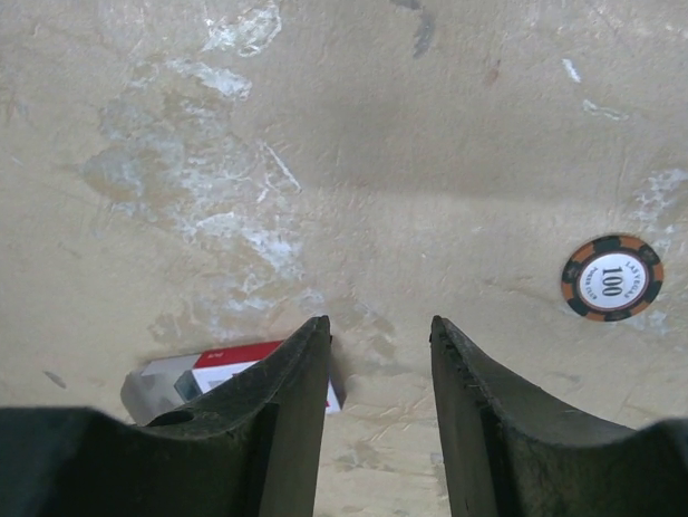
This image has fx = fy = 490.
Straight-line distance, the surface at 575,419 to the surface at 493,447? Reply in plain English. About 18 mm.
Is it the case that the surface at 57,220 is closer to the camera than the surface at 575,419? No.
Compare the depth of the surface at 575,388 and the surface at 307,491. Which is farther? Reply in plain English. The farther one is the surface at 575,388.
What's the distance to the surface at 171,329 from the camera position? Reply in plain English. The camera is 255 mm from the surface at 171,329.
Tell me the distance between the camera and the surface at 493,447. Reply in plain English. Somewhere near 61 mm.
